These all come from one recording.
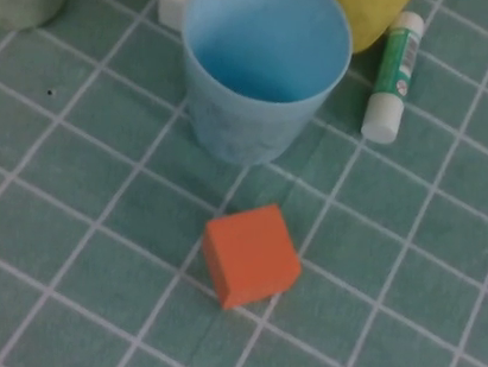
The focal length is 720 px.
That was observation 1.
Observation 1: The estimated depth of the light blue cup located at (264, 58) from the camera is 39 cm.
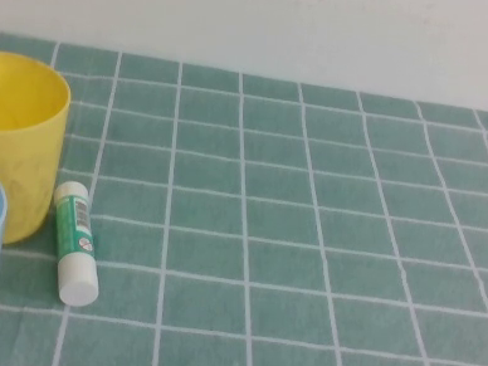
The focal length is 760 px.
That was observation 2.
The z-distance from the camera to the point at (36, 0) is 60 cm.
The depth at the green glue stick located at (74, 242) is 41 cm.
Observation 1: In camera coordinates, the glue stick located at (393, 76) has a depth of 42 cm.
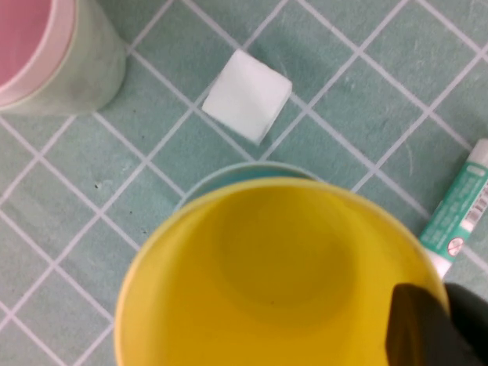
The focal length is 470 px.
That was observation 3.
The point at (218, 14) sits 27 cm from the camera.
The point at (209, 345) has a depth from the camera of 15 cm.
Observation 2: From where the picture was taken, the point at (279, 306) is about 43 cm away.
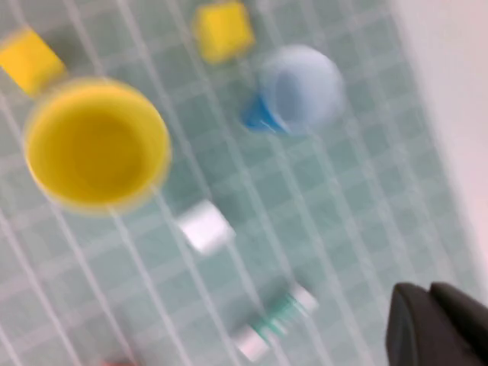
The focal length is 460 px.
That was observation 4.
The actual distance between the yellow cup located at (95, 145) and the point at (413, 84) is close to 34 cm.
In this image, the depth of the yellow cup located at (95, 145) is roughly 36 cm.
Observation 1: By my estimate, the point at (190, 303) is 36 cm from the camera.
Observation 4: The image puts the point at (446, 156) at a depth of 51 cm.
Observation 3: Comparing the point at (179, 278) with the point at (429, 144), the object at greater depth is the point at (429, 144).
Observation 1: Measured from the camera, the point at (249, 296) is 35 cm away.
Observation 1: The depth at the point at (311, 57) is 37 cm.
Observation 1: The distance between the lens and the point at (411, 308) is 38 cm.
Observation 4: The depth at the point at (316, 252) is 47 cm.
